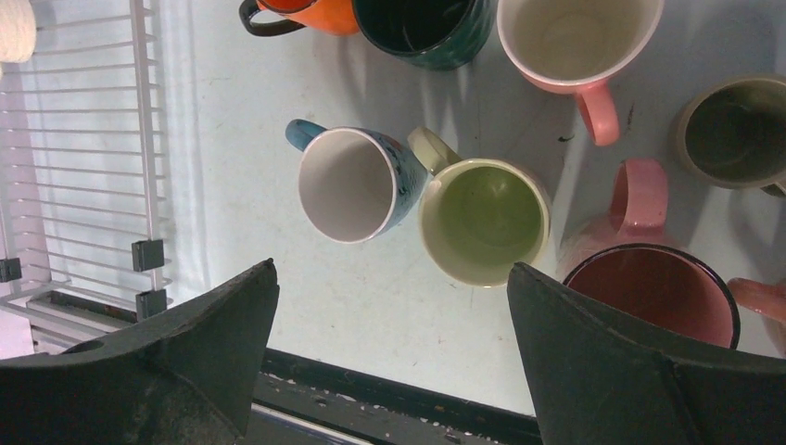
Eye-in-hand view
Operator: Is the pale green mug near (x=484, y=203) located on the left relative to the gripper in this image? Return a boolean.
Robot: False
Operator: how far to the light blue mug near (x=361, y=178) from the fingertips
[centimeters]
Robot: 21.7 cm from the fingertips.
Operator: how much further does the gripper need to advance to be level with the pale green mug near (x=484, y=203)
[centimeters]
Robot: It's 14.9 cm.
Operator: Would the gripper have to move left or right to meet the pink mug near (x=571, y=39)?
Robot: The pink mug near (x=571, y=39)? right.
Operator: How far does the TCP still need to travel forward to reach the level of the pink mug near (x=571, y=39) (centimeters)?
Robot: 21.4 cm or so.
